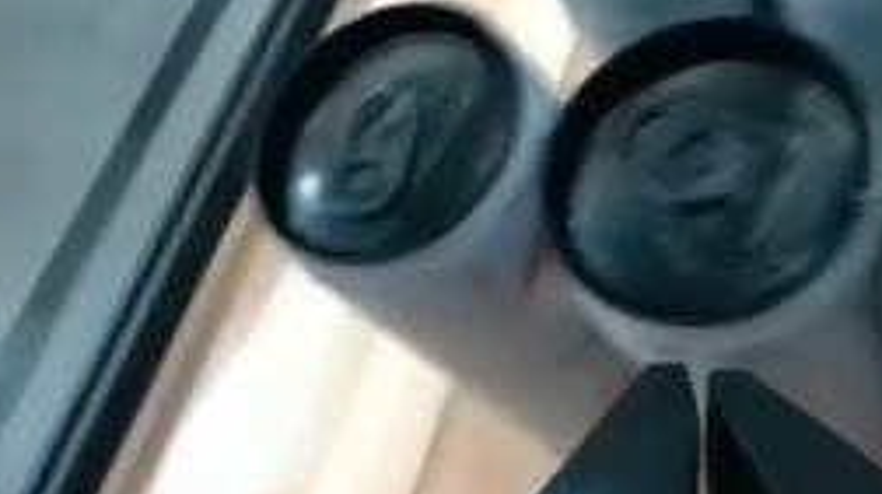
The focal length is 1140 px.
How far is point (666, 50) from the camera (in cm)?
18.7
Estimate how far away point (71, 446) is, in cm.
43.7
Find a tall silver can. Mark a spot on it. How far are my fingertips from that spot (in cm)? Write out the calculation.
Where the fingertips would meet: at (699, 415), depth ≈ 11.0 cm
Tall silver can: at (411, 120), depth ≈ 20.1 cm
Forward = object depth - fingertip depth = 20.1 - 11.0 = 9.1 cm
Right of the fingertips ≈ -4.3 cm
Down from the fingertips ≈ -3.6 cm
Straight-line distance = √(forward² + right² + down²) = √(9.1² + (-4.3)² + (-3.6)²) = 10.7 cm
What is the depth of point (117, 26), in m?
1.973
